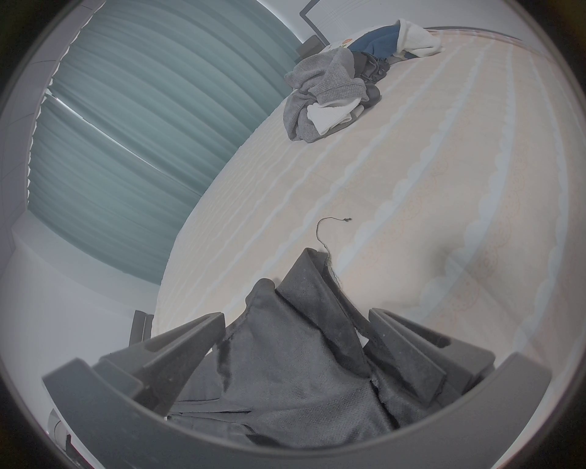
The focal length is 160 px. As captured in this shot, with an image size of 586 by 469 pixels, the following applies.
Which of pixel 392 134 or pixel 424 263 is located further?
pixel 392 134

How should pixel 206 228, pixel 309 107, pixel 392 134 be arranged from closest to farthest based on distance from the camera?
pixel 392 134 → pixel 309 107 → pixel 206 228

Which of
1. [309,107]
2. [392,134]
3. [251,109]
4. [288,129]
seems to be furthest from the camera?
[251,109]

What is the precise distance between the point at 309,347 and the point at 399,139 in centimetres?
24.5

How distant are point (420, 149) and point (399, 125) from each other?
64 millimetres

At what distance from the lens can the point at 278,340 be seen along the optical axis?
13.2 cm

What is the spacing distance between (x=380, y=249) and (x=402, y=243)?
0.020m

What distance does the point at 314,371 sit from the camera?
9.8 centimetres

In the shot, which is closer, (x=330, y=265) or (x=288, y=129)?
(x=330, y=265)

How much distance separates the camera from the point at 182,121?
3.183 feet

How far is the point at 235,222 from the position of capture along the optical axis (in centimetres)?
36.3

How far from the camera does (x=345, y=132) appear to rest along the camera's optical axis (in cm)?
23.6

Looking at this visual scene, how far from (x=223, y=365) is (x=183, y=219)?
1.746 m

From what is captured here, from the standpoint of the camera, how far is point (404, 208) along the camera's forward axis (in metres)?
0.125

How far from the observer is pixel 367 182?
164 mm

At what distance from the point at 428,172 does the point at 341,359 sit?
0.181 meters

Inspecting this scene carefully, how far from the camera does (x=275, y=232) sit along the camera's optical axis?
9.32 inches

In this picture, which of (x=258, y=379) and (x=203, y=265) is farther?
(x=203, y=265)

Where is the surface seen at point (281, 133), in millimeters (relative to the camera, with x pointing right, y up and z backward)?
(-35, 327, -463)

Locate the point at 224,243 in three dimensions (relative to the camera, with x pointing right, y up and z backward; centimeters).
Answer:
(-15.9, -2.0, -35.3)

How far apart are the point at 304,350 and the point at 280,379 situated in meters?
0.039

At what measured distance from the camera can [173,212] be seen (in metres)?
1.406

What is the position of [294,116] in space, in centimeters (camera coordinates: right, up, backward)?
(0.4, 26.9, -31.1)
